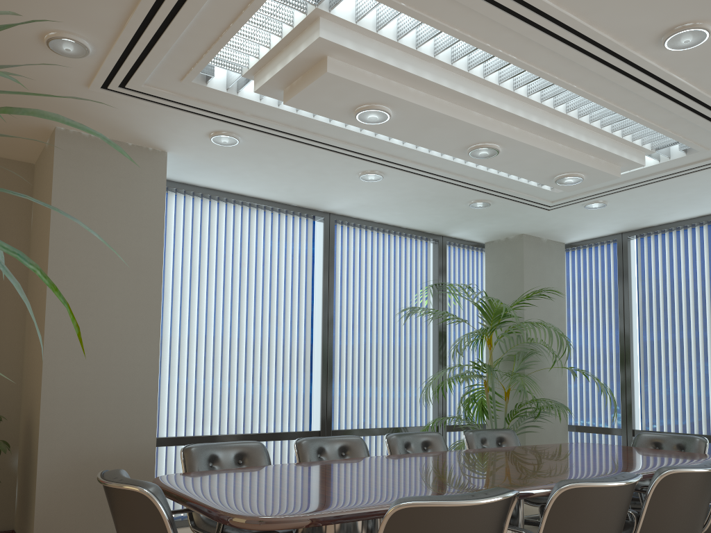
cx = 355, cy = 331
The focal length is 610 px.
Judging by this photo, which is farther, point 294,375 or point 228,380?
point 294,375

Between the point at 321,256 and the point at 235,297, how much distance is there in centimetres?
105

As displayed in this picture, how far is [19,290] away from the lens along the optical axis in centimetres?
81

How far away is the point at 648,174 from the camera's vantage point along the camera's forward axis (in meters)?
5.14

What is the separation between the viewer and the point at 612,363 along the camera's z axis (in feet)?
23.9

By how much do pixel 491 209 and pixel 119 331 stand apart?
12.4 feet

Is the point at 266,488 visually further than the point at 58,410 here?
No

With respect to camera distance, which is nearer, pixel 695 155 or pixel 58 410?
pixel 58 410

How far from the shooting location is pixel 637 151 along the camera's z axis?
4603 millimetres

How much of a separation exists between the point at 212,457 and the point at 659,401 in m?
5.12

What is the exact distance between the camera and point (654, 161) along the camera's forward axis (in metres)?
4.89

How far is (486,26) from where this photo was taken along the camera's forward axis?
3033mm

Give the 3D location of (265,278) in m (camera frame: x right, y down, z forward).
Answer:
(-0.89, -0.52, 6.04)

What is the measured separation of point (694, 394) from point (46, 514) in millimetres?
6134

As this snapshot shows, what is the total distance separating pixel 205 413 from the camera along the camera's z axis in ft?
18.3

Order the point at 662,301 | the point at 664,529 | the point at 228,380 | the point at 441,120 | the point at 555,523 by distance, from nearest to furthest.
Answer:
the point at 555,523 → the point at 664,529 → the point at 441,120 → the point at 228,380 → the point at 662,301

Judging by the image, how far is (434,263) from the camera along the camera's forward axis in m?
7.34

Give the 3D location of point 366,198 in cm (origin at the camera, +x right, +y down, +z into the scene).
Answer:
(11, -128, 589)

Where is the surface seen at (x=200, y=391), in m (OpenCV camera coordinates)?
(-1.42, 0.55, 5.59)

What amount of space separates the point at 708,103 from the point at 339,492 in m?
3.27

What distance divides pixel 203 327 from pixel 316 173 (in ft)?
5.76

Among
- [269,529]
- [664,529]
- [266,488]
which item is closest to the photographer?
[269,529]

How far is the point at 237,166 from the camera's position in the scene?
5053 millimetres
